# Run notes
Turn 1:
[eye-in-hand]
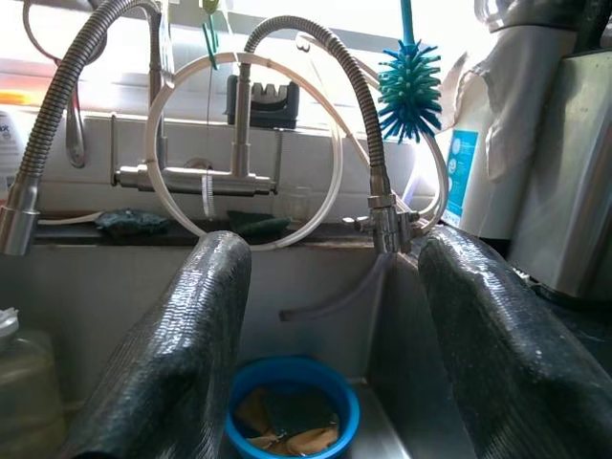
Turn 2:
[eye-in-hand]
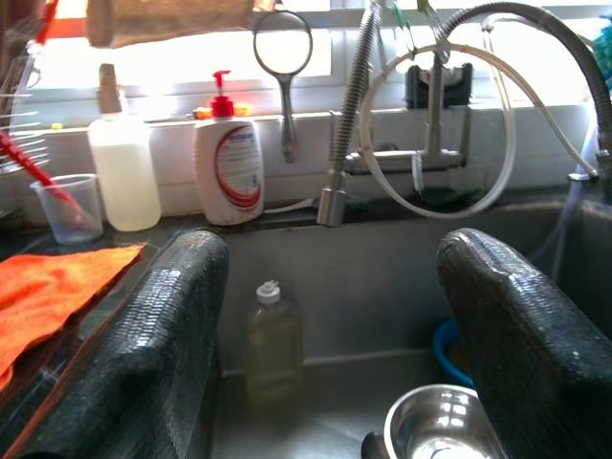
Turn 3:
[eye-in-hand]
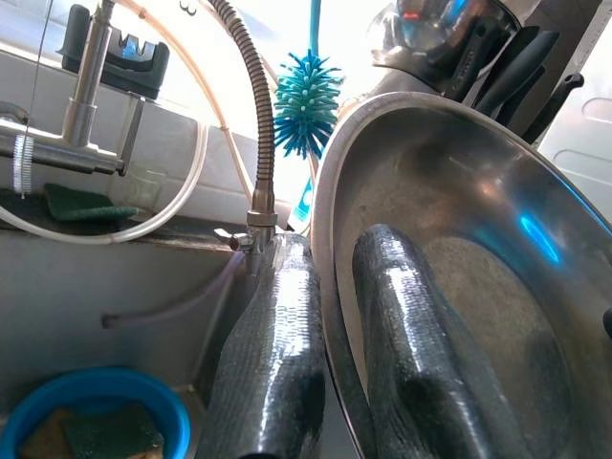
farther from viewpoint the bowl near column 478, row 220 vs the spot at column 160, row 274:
the spot at column 160, row 274
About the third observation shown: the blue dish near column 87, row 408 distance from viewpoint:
0.41 m
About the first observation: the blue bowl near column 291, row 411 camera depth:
0.47 m
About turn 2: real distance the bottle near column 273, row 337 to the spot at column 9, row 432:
0.29 m
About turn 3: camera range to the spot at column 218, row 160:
0.48 m
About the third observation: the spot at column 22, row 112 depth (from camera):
0.34 m
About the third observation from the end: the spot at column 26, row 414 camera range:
0.39 m
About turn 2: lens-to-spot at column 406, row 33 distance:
0.46 m
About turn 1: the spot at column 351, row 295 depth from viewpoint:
0.52 m
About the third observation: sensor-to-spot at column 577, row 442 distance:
0.16 m
